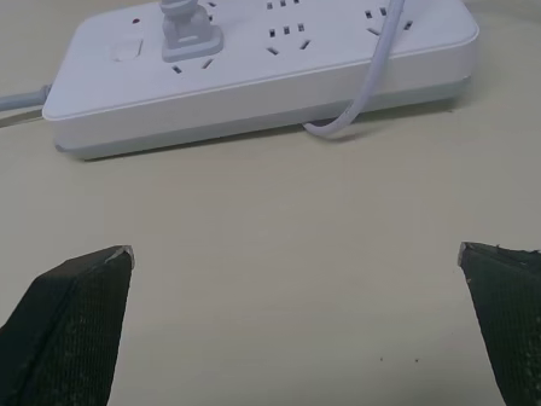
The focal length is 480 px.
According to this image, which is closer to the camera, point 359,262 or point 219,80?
point 359,262

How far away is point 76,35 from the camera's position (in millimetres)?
245

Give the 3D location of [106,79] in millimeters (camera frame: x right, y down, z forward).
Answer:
(-74, -56, 215)

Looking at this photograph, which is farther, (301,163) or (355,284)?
(301,163)

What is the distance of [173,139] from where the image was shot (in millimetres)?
216

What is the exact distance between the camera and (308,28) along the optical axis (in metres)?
0.209

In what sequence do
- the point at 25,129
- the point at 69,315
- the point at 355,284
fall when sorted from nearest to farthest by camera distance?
1. the point at 69,315
2. the point at 355,284
3. the point at 25,129

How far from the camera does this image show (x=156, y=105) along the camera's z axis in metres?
0.201

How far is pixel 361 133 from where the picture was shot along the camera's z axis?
0.672 ft

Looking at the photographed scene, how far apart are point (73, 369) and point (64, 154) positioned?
0.181m

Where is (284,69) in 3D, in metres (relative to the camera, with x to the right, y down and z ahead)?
(0.006, -0.054, 0.193)

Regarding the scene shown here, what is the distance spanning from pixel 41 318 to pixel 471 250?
7.9 centimetres

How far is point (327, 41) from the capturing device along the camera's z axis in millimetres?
200

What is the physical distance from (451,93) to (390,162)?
42mm

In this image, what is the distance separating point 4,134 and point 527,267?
24.8 centimetres

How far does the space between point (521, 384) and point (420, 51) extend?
0.142 metres

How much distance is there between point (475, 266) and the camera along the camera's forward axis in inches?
3.74

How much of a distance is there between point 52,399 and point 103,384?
0.060ft

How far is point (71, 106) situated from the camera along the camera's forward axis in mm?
208

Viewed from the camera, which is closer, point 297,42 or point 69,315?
point 69,315

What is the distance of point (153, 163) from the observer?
0.210 metres

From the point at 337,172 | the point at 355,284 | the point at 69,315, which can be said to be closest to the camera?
the point at 69,315

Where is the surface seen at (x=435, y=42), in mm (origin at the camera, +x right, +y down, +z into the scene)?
(64, -62, 188)
